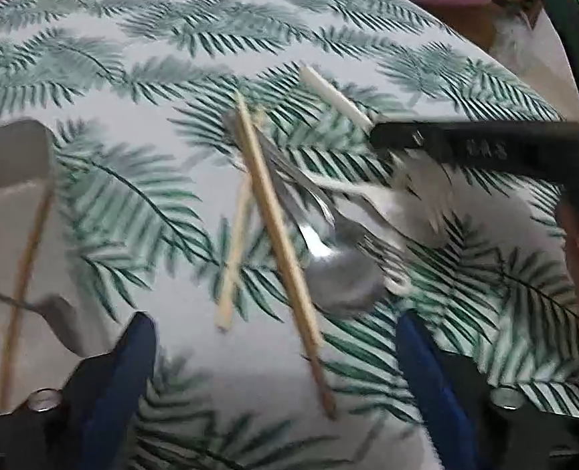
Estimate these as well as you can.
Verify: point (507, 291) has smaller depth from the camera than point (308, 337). No
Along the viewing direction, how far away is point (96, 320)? About 19.9 cm
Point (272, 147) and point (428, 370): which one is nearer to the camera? Point (428, 370)
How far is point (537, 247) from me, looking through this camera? About 26.8 cm
